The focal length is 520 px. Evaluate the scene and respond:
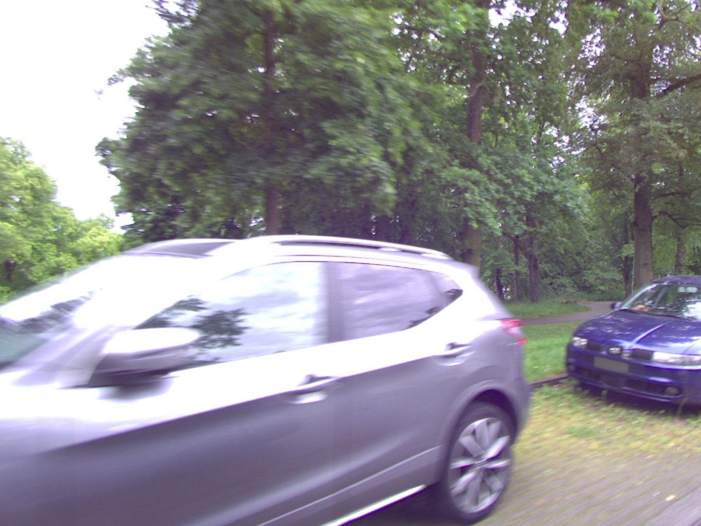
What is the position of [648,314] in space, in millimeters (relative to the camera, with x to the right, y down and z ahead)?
(3592, 597, 6017)

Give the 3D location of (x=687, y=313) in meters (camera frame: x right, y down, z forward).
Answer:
(4.04, 0.58, 5.95)

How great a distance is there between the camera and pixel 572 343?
20.0 feet

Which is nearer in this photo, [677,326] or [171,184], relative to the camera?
[677,326]

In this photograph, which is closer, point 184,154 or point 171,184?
point 184,154

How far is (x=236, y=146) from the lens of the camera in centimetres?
817

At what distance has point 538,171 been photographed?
42.2 feet

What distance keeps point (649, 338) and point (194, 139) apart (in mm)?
5952

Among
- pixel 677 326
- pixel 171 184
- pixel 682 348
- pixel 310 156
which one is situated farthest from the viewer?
pixel 171 184

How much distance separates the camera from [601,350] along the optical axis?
18.4ft

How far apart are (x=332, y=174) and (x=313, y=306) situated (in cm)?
426

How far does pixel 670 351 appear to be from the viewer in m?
5.11

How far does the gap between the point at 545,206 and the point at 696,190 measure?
5.22 m

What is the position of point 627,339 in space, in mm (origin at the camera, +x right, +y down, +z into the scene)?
(3026, 800, 5462)

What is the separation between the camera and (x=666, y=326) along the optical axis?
5.50 metres

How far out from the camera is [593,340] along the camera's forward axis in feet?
19.0

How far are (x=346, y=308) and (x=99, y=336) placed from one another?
1.59m

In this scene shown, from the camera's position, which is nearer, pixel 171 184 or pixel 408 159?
pixel 408 159

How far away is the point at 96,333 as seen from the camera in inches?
127

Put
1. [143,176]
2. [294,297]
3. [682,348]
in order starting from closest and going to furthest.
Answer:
[294,297] < [682,348] < [143,176]

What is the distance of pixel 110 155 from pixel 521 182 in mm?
8465

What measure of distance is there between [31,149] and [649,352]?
5108cm

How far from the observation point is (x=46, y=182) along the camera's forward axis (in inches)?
1769
